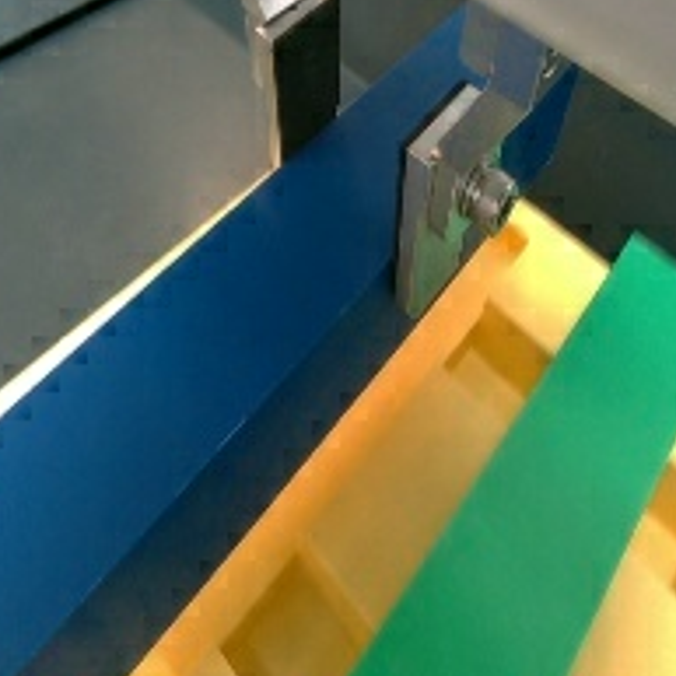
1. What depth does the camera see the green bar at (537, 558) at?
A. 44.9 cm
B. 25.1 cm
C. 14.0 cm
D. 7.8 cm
C. 14.0 cm
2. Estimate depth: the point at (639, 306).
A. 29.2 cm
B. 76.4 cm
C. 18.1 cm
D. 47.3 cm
C. 18.1 cm
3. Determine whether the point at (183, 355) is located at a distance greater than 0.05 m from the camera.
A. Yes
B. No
A. Yes
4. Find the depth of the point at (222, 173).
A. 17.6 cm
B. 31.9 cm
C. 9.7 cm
B. 31.9 cm
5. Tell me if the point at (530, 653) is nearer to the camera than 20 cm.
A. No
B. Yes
B. Yes
